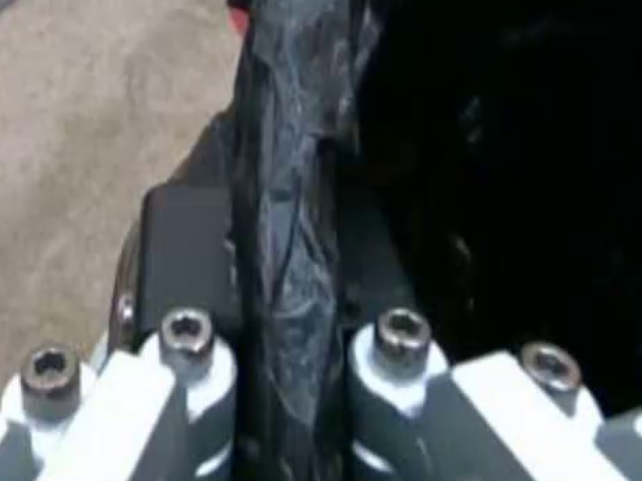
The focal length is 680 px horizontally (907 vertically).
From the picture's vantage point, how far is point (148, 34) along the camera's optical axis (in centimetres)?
68.1

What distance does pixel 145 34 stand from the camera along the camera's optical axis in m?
0.679

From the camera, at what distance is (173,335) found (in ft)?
0.305

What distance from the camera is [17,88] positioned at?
577mm

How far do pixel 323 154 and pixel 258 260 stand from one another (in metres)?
0.016

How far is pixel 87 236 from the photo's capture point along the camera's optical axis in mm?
525

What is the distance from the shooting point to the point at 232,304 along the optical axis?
100mm

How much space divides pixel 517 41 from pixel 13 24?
1.815 ft

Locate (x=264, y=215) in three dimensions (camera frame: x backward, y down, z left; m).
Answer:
(-0.100, -0.003, 0.008)

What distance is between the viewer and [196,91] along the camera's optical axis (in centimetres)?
66.0

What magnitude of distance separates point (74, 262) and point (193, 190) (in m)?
0.430

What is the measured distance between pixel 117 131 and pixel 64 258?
125 mm

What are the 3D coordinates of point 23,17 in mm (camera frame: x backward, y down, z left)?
(-624, -165, 291)

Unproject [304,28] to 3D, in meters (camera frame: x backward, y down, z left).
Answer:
(-0.106, -0.025, 0.003)

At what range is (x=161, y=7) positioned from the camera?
0.710m

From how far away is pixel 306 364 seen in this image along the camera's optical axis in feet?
0.312
